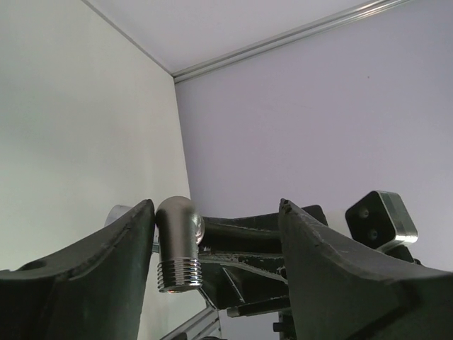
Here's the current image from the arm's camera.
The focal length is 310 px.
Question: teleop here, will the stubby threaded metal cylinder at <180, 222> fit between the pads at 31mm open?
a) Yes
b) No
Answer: a

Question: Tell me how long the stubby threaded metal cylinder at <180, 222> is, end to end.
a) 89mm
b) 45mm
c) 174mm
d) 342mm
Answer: b

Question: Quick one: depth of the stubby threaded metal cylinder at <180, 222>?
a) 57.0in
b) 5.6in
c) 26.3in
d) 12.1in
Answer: b

